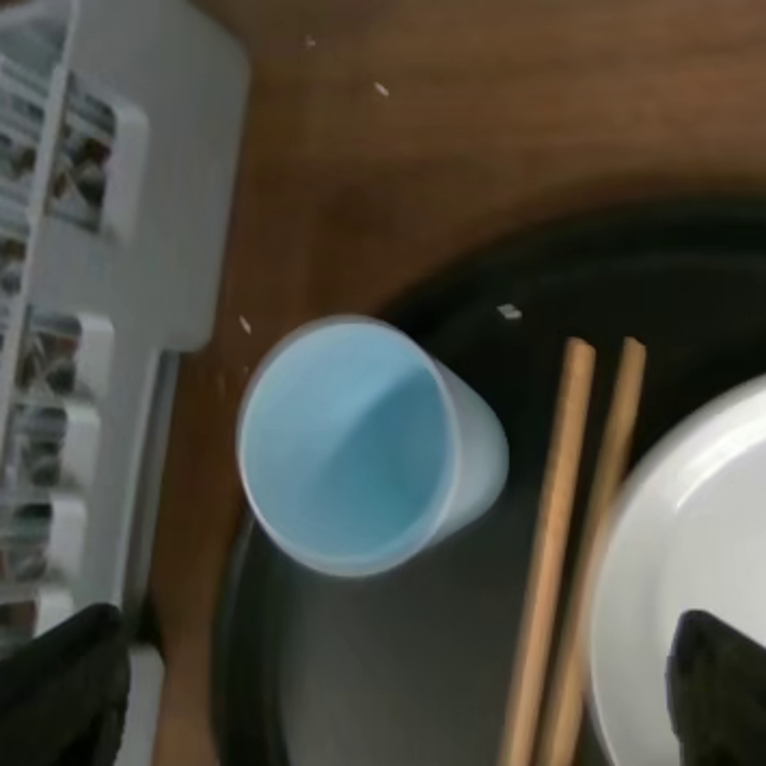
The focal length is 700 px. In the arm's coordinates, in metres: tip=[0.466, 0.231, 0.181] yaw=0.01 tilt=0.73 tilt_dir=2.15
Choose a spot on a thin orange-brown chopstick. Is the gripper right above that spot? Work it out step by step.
Thin orange-brown chopstick: at (577, 378)
Where the gripper would land: (606, 560)
Offset right in the image: about -0.010 m
Offset up in the image: about 0.066 m
Image right, in the arm's axes = (cos(yaw), sin(yaw)) = (cos(0.01), sin(0.01)) = (1.000, 0.010)
Image up, in the arm's axes = (-sin(yaw), cos(yaw)) = (-0.010, 1.000)
Move = offset right * image right + offset up * image up = -0.010 * (1.000, 0.010) + 0.066 * (-0.010, 1.000) = (-0.011, 0.066) m
Target = tip + move = (0.466, 0.231) + (-0.011, 0.066) = (0.455, 0.297) m
Distance to move = sqrt((-0.011)^2 + 0.066^2) = 0.067 m
Lined up (within 0.02 m)? 0.067 >= 0.02, so no
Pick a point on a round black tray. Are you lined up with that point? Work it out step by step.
Round black tray: at (754, 283)
Where the gripper would land: (606, 560)
Offset right in the image: about 0.053 m
Offset up in the image: about 0.096 m
Image right, in the arm's axes = (cos(yaw), sin(yaw)) = (cos(0.01), sin(0.01)) = (1.000, 0.010)
Image up, in the arm's axes = (-sin(yaw), cos(yaw)) = (-0.010, 1.000)
Move = offset right * image right + offset up * image up = 0.053 * (1.000, 0.010) + 0.096 * (-0.010, 1.000) = (0.052, 0.097) m
Target = tip + move = (0.466, 0.231) + (0.052, 0.097) = (0.518, 0.328) m
Distance to move = sqrt(0.052^2 + 0.097^2) = 0.110 m
Lined up (within 0.02 m)? 0.110 >= 0.02, so no
